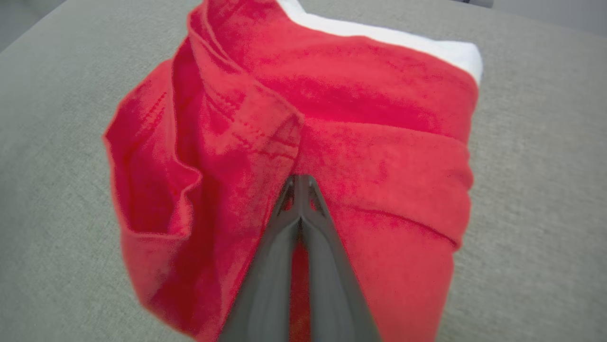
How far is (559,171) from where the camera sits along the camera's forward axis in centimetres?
12.7

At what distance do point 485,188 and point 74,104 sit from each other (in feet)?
1.090

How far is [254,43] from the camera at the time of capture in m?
0.133

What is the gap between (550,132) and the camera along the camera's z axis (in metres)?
0.139

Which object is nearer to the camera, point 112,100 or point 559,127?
point 559,127

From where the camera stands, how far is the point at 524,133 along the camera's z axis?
0.140 metres

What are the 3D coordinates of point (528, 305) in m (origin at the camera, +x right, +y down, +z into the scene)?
(0.107, 0.065, 0.102)

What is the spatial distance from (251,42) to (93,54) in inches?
9.10

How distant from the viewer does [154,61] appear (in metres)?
0.216

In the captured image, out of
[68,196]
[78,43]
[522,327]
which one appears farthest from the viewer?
[78,43]

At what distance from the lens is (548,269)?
10.7 centimetres

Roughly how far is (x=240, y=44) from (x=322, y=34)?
0.047 meters

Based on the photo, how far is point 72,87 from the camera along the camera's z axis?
0.726 ft

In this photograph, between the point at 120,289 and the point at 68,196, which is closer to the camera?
the point at 120,289

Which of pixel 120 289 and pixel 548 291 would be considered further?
pixel 120 289

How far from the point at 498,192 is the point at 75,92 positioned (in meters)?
0.352

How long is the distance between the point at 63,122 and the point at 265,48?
0.207m

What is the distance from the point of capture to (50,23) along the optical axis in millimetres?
307

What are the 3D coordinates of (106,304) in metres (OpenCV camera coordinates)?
(-0.116, 0.081, 0.132)

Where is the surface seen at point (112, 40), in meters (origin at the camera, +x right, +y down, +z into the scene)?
(-0.210, -0.142, 0.249)

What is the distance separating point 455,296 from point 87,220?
0.228m

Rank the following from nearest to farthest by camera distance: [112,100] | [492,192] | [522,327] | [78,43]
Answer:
[522,327] < [492,192] < [112,100] < [78,43]

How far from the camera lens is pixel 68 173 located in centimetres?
17.4
